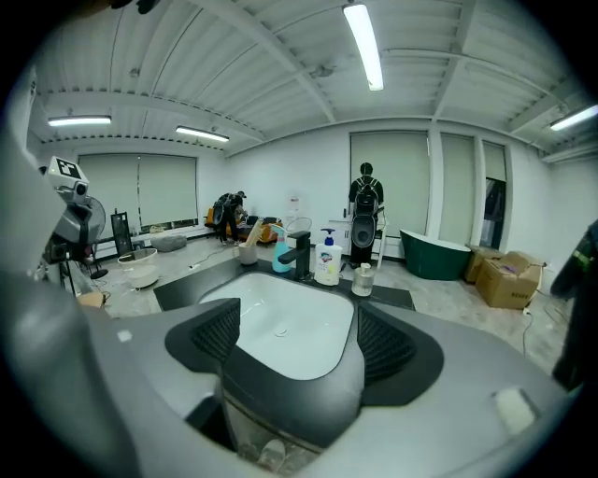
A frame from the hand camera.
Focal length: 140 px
depth of the spot at pixel (201, 167) (m) ... 3.76
the spot at pixel (177, 272) range from camera (m) ... 1.89
the spot at pixel (263, 317) depth estimate (m) ... 0.35
the spot at pixel (339, 332) ↔ the spot at pixel (177, 272) distance (m) ... 2.71
